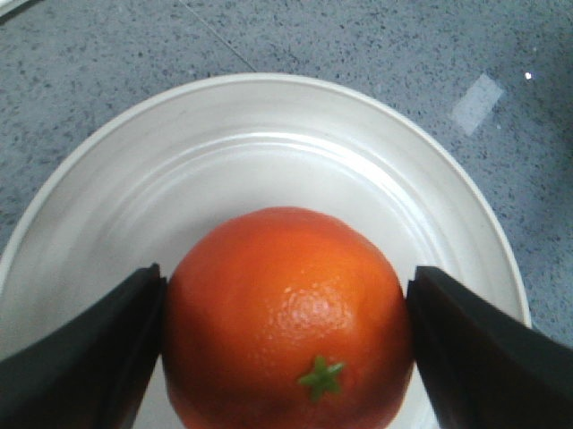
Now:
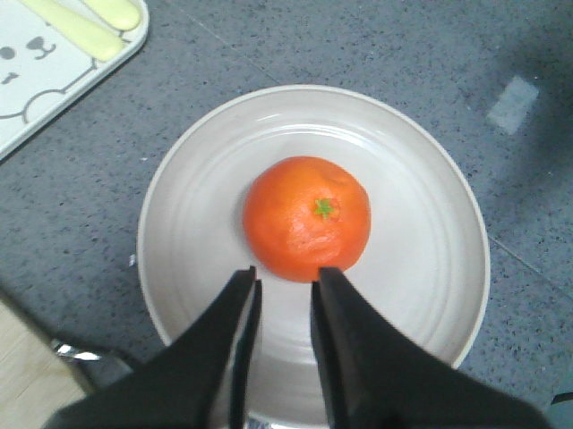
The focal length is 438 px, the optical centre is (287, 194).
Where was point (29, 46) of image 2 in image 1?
out of view
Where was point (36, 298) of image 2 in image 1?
out of view
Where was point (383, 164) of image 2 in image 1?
[388, 197]
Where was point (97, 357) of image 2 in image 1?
out of view
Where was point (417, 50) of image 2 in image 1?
[438, 42]
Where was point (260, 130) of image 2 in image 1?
[218, 135]
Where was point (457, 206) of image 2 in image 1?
[487, 267]
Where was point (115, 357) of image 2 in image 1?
out of view
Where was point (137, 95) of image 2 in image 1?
[31, 63]
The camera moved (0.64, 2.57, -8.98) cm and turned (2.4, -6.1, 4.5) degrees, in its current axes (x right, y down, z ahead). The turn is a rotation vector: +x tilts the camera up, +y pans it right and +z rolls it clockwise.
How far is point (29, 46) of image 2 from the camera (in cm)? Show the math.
Match in image 1: out of view, so can't triangulate
Depth by eye ≈ 28.8 cm
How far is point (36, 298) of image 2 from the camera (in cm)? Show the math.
Match in image 1: out of view, so can't triangulate
Depth by eye ≈ 24.2 cm
